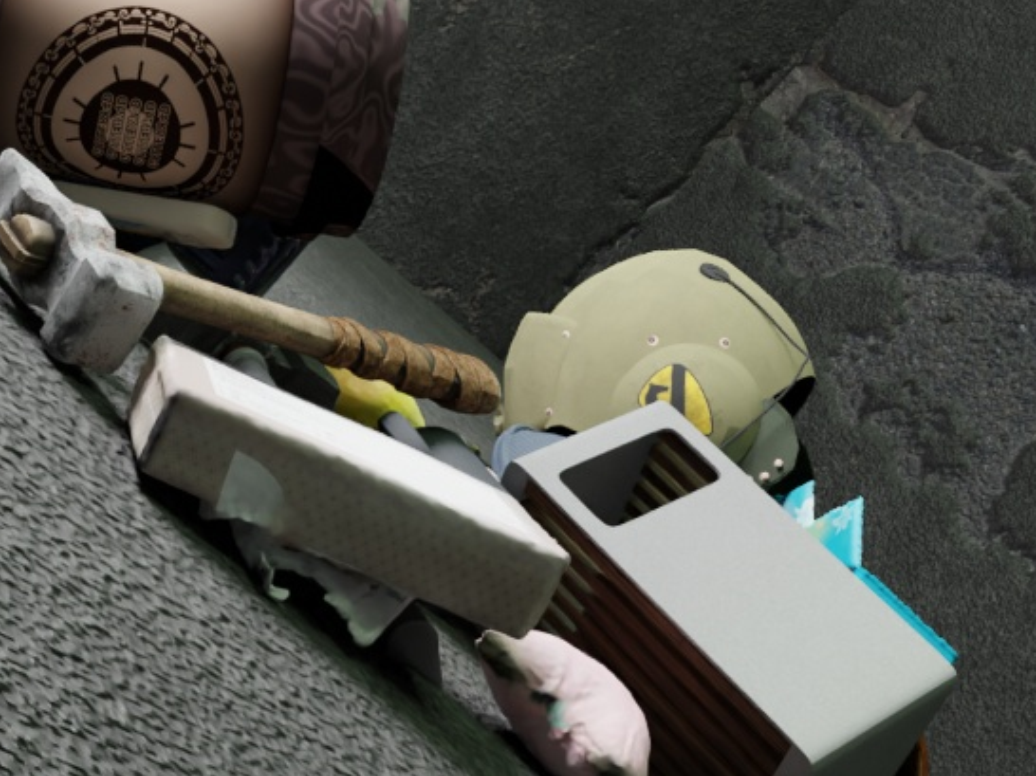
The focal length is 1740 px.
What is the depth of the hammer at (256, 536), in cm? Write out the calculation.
Opposite edges: (163, 313), (437, 685)
True size parallel to the image plane ≈ 22.6 cm
Apparent size = sqrt((437 - 163)^2 + (685 - 313)^2) = 462 px
Depth = focal length * true size / apparent size = 1740 * 22.6 / 462 = 85.1 cm
